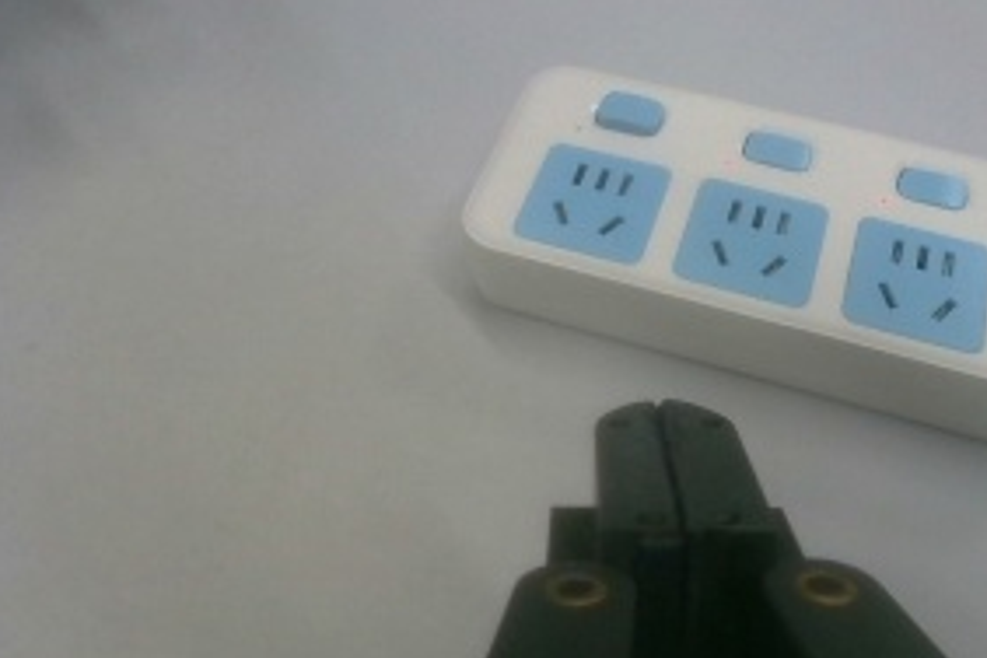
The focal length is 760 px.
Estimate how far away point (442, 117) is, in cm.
25.2
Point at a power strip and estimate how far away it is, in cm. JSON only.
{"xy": [796, 246], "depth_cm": 19.2}
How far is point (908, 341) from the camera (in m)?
0.18
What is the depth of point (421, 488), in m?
0.19
